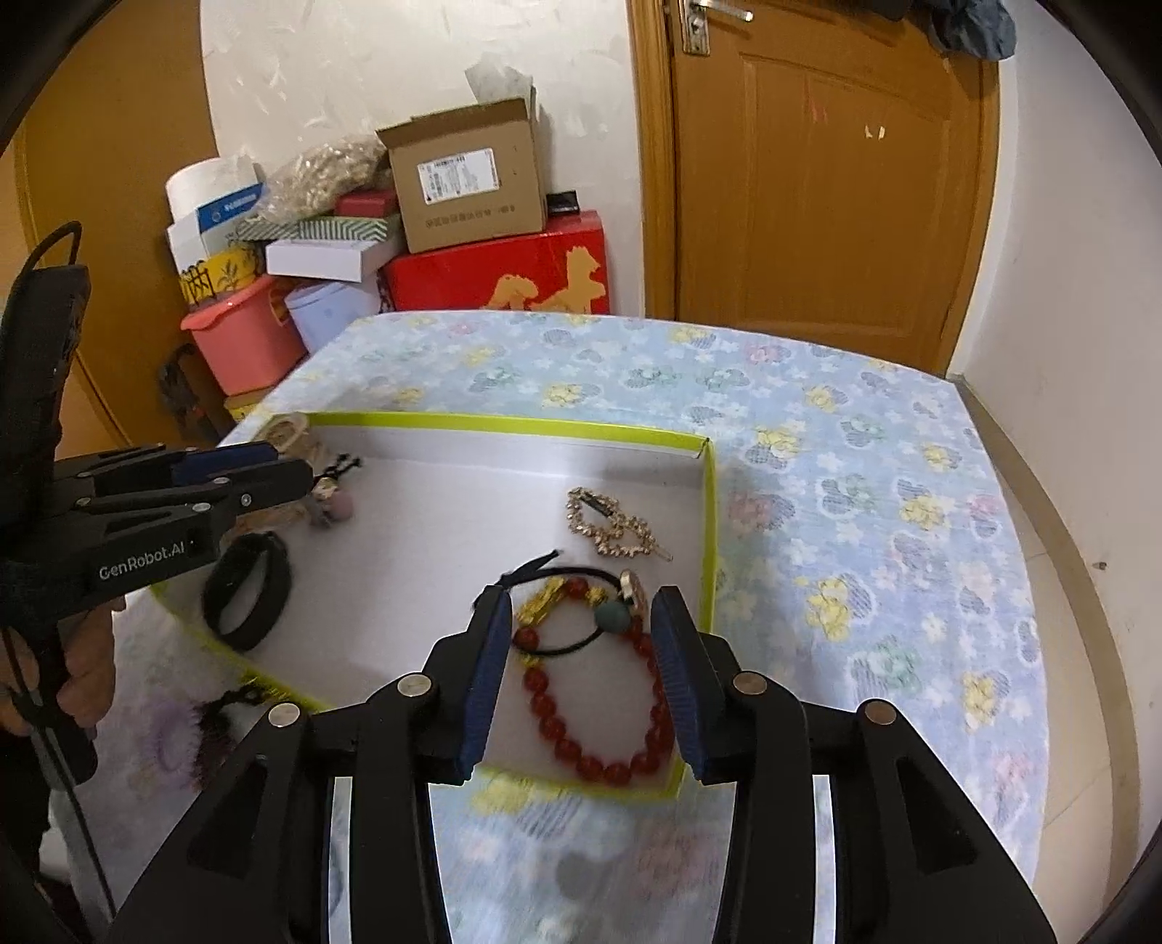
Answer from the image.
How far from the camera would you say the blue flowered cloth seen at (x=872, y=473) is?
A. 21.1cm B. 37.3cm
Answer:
A
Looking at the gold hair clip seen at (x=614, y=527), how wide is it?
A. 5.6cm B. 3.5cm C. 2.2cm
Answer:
C
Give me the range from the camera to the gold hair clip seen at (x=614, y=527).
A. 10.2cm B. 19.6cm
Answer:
B
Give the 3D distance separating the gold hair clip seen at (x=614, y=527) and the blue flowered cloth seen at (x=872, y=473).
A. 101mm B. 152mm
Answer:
B
